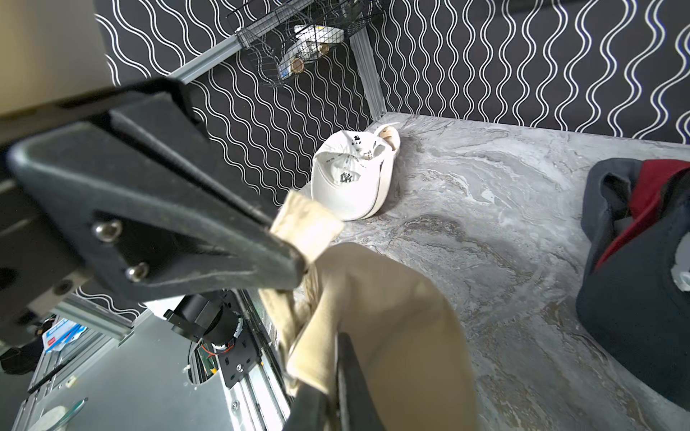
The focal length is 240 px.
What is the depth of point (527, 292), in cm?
35.2
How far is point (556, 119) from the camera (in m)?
0.542
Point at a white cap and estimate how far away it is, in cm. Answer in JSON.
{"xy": [350, 156], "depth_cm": 67.7}
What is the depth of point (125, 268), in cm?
8.9
